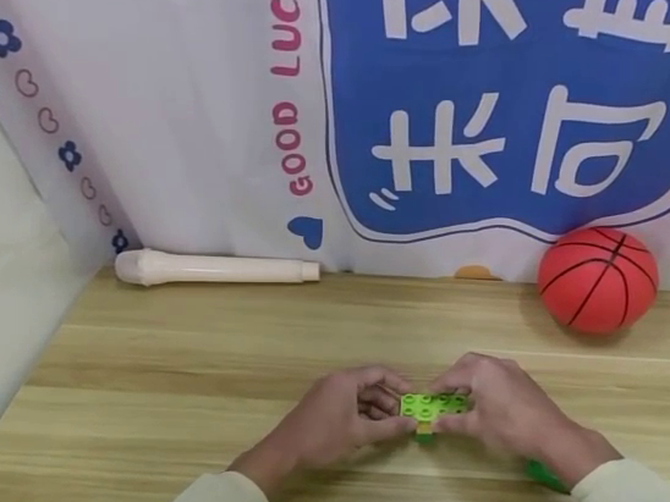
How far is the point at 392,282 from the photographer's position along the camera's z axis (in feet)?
2.445

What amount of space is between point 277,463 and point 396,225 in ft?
1.078

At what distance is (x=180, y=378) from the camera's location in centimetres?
64.9

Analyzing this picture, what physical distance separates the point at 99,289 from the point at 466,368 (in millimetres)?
479

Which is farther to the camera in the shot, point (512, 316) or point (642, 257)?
point (512, 316)

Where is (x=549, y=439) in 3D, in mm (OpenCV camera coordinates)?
(159, 156, 410)

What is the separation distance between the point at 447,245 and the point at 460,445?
27.0cm

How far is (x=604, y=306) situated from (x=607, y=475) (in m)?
0.244

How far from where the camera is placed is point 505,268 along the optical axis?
2.353ft

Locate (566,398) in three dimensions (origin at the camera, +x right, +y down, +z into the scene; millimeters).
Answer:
(238, 168, 566)

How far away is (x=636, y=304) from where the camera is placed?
22.58 inches

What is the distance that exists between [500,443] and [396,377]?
12.8 centimetres

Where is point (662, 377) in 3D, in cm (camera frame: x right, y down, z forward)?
(34.8, 14.7, 57.0)

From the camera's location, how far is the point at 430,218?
662mm

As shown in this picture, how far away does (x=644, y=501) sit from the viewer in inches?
13.94

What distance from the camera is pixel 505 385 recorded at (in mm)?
454

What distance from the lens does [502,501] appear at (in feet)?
1.639

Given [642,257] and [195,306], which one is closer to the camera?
[642,257]

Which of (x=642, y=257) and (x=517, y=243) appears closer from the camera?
(x=642, y=257)

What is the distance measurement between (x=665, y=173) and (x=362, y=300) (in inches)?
14.82

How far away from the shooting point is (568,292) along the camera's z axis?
1.944 ft
